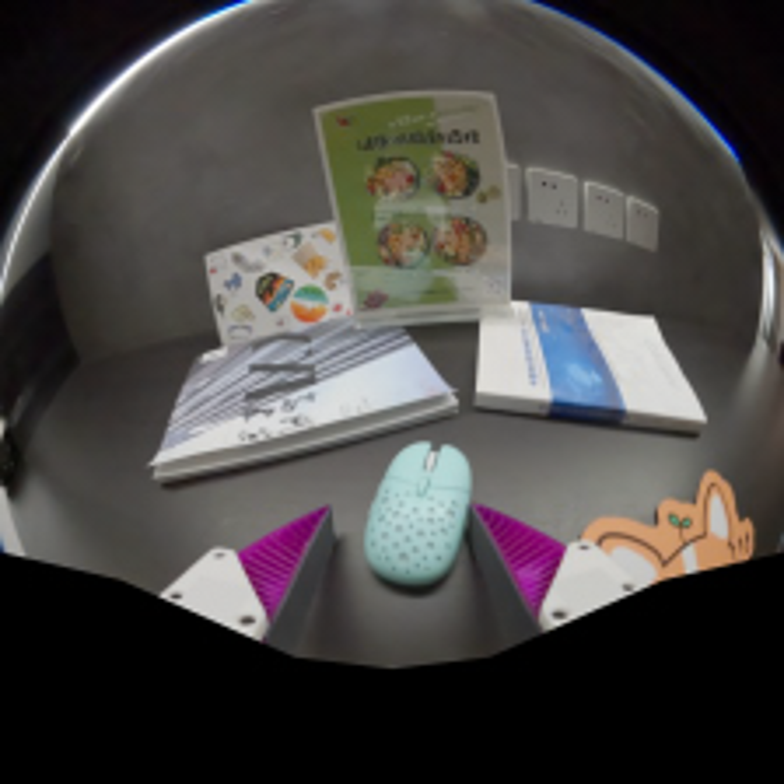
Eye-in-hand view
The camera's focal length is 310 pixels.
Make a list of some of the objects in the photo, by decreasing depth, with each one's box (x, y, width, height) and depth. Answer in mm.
- white sticker-patterned card: [206, 224, 148, 122], 402 mm
- white wall socket: [525, 168, 53, 60], 335 mm
- white wall socket: [584, 182, 42, 56], 330 mm
- gray and white book: [150, 318, 308, 165], 312 mm
- white and blue book: [476, 301, 231, 133], 292 mm
- green food menu sign: [315, 91, 196, 231], 291 mm
- light blue computer mouse: [364, 441, 108, 143], 143 mm

